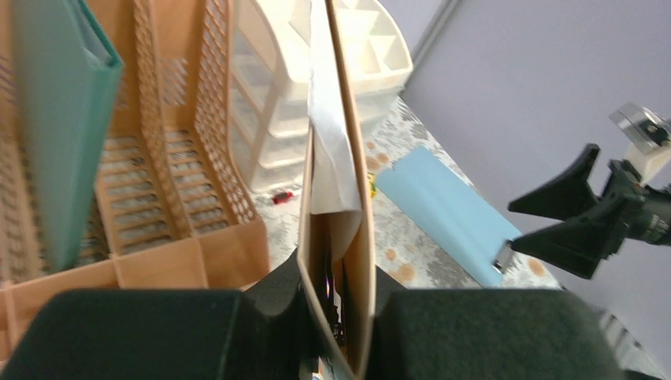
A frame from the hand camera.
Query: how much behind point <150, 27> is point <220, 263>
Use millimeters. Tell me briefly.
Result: Roughly 72 millimetres.
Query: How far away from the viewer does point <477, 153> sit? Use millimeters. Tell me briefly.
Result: Maybe 861 millimetres.
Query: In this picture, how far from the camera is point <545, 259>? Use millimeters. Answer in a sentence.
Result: It's roughly 370 millimetres from the lens.
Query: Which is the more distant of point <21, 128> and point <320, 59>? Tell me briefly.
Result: Farther: point <21, 128>
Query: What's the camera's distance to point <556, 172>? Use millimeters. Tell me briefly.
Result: Somewhere near 733 millimetres.
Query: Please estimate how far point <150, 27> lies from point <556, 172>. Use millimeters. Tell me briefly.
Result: ~783 millimetres
